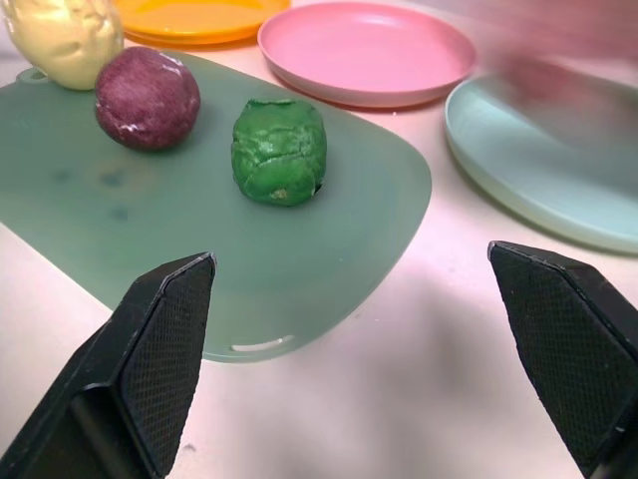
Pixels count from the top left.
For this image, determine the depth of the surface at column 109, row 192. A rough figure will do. roughly 23 centimeters
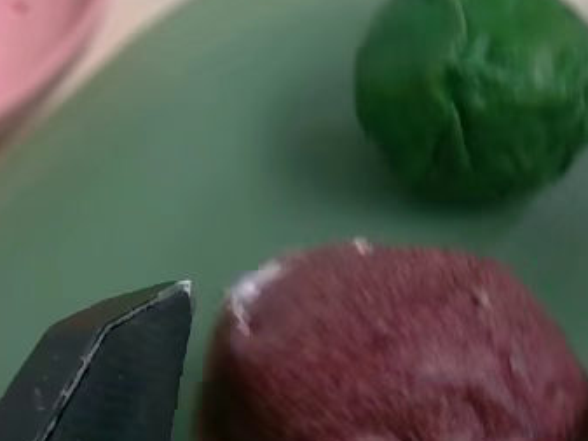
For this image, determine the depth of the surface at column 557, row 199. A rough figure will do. roughly 17 centimeters
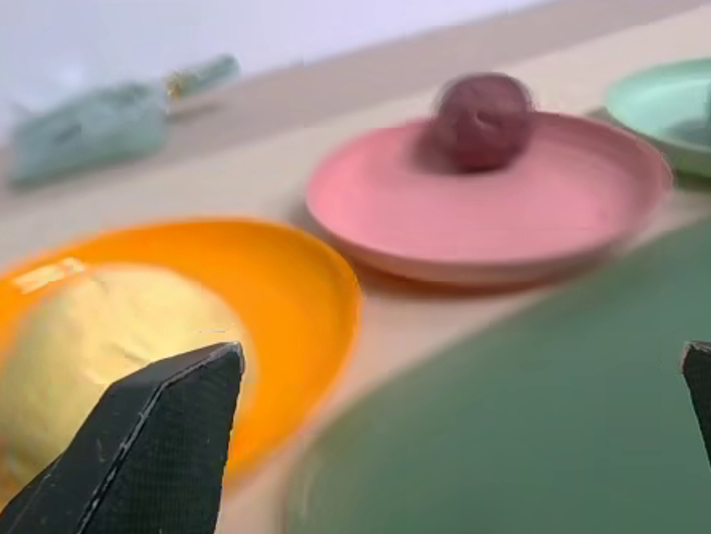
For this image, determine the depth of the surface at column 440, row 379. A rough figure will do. roughly 24 centimeters
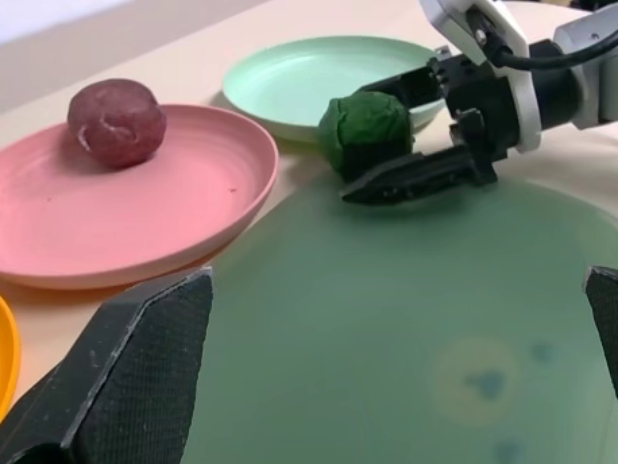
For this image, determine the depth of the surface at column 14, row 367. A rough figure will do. roughly 23 centimeters
